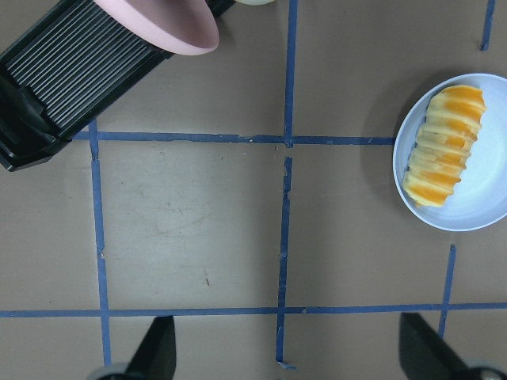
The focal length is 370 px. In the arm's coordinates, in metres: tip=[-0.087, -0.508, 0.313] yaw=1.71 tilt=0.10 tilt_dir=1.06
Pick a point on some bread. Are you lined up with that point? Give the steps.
Bread: pixel (446, 138)
Where the gripper would land: (246, 192)
Error right in the image ≈ 0.237 m
Error up in the image ≈ 0.067 m
Image right, in the arm's axes = (cos(yaw), sin(yaw)) = (cos(1.71), sin(1.71)) = (-0.139, 0.990)
Image up, in the arm's axes = (-sin(yaw), cos(yaw)) = (-0.990, -0.139)
Move = error right × image right + error up × image up = 0.237 × (-0.139, 0.990) + 0.067 × (-0.990, -0.139) = (-0.099, 0.225) m
New position = tip + move = (-0.087, -0.508) + (-0.099, 0.225) = (-0.186, -0.283) m
Length of the move = √((-0.099)² + 0.225²) = 0.246 m
Lined up (within 0.02 m)? 0.246 ≥ 0.02, so no
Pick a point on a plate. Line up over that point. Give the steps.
Plate: pixel (478, 202)
Where the gripper would land: (246, 192)
Error right in the image ≈ 0.315 m
Error up in the image ≈ -0.022 m
Image right, in the arm's axes = (cos(yaw), sin(yaw)) = (cos(1.71), sin(1.71)) = (-0.139, 0.990)
Image up, in the arm's axes = (-sin(yaw), cos(yaw)) = (-0.990, -0.139)
Move = error right × image right + error up × image up = 0.315 × (-0.139, 0.990) + (-0.022) × (-0.990, -0.139) = (-0.022, 0.315) m
New position = tip + move = (-0.087, -0.508) + (-0.022, 0.315) = (-0.109, -0.193) m
Length of the move = √((-0.022)² + 0.315²) = 0.316 m
Already lined up (within 0.02 m)? 0.316 ≥ 0.02, so no
